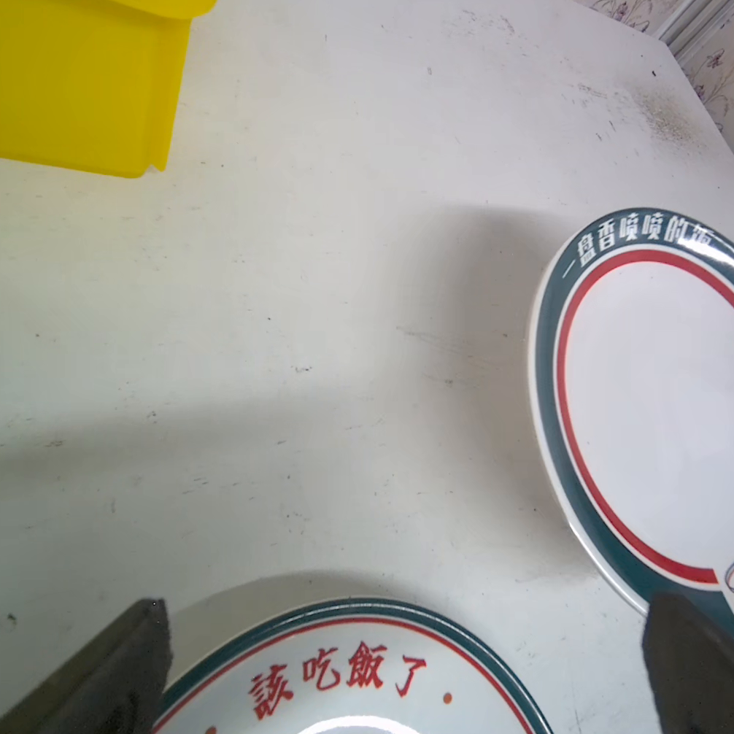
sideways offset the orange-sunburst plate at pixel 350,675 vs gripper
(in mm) I'd say 19 millimetres to the left.
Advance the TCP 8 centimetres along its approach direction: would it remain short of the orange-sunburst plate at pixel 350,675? nope
